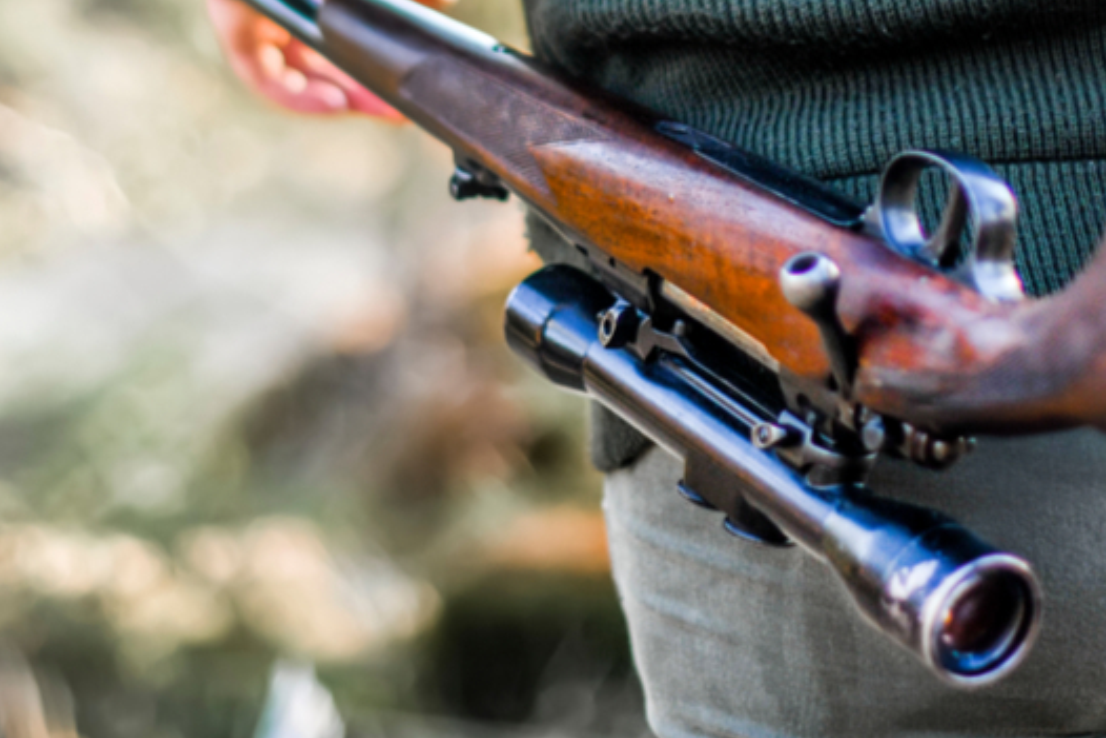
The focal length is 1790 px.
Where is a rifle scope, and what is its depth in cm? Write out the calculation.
Position in the image: (823, 518)
Edges: (516, 297), (1025, 650)
Size in pixels = √((1025 − 516)² + (650 − 297)²) = 619 px
Real size ≈ 22.3 cm
Depth = focal length × real size / size in pixels = 1790 × 22.3 / 619 = 64.5 cm
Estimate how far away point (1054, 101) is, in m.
0.732
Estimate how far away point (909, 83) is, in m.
0.750
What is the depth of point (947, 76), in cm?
74.7
